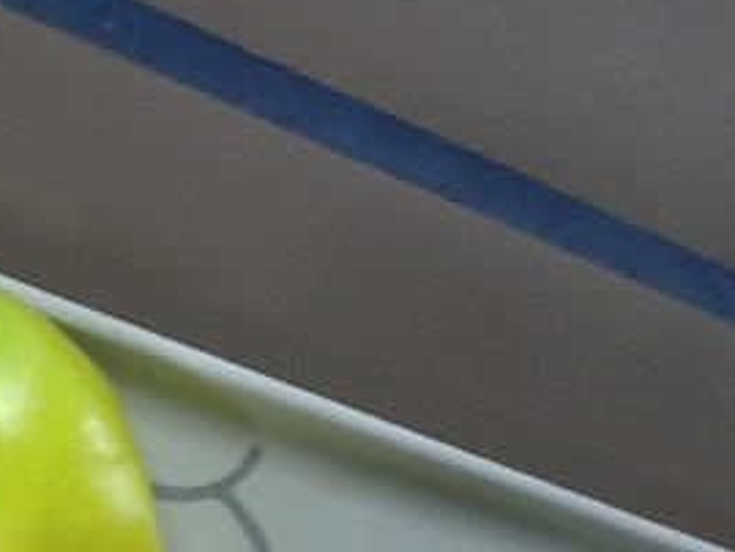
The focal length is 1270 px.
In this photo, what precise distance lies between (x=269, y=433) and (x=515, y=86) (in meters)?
0.076

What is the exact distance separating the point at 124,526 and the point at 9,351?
1.13 inches

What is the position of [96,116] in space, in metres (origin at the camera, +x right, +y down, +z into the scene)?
(-0.044, -0.026, 0.203)

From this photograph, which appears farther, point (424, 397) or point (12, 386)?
point (424, 397)

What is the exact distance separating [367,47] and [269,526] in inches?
3.28

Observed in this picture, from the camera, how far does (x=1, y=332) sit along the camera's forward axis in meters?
0.173

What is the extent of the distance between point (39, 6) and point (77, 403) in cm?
6.7

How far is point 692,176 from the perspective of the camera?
248 mm

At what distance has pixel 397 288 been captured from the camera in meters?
0.226

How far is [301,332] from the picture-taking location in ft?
0.718

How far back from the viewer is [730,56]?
25.0cm

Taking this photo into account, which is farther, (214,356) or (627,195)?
(627,195)

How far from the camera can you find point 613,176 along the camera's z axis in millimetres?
241

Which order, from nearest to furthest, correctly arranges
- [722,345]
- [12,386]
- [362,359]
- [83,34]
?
1. [12,386]
2. [83,34]
3. [362,359]
4. [722,345]

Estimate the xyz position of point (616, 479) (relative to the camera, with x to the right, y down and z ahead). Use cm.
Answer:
(4.5, 3.7, 24.4)

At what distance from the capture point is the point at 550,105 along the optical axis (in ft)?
0.773

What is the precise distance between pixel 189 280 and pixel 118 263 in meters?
0.012

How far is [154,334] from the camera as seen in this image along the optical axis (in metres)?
0.209

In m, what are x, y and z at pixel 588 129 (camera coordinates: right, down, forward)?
(0.040, -0.027, 0.239)

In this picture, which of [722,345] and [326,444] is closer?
[326,444]

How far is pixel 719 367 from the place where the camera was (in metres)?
0.252

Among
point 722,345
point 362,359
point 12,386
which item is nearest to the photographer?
point 12,386

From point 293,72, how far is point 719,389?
103 millimetres
